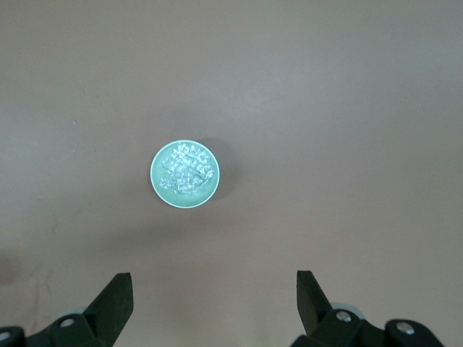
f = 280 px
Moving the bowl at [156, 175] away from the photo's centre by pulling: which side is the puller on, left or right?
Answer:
Left
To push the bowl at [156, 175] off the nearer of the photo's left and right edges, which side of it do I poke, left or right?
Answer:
Right
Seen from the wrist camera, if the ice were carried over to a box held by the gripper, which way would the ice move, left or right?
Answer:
Right
